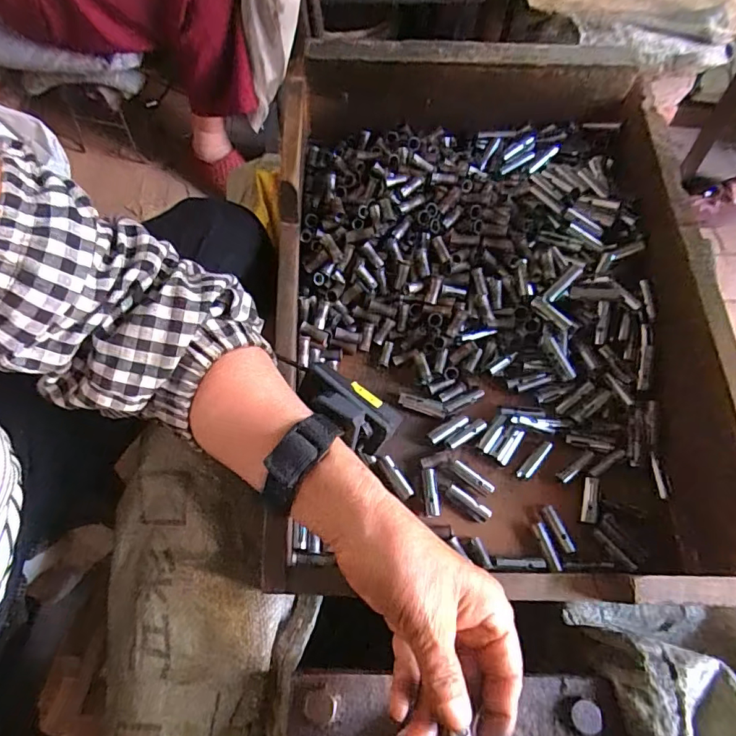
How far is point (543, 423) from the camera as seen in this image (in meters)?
0.417

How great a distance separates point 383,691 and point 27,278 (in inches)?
12.55

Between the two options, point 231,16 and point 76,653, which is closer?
point 76,653

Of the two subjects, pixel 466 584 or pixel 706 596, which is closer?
pixel 466 584

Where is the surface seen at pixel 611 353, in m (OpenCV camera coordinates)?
(0.202, -0.010, 0.431)

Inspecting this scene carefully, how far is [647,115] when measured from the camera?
1.562 ft

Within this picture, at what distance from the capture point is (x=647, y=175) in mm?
459

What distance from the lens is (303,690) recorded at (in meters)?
0.305

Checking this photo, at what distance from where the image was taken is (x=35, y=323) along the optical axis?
0.798 feet

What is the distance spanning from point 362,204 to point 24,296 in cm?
28.4

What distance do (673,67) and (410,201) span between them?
0.683m

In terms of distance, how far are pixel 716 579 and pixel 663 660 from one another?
0.065 m

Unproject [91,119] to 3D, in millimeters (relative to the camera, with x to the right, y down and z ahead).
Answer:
(-581, -517, 1017)

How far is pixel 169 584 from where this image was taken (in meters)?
0.348

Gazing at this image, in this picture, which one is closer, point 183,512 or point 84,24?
point 183,512

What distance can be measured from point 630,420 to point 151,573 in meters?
0.403

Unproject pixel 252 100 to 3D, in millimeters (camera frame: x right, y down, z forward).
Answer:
(-217, -491, 924)

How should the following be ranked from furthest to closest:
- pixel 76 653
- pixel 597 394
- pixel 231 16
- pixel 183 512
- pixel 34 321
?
pixel 231 16 → pixel 76 653 → pixel 597 394 → pixel 183 512 → pixel 34 321

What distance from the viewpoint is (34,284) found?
0.240 meters

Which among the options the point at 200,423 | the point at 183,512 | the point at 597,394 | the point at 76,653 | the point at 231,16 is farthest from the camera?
the point at 231,16

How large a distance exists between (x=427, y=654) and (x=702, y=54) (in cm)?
99.1

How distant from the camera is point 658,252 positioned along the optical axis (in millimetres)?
432

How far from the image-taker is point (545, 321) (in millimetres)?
430
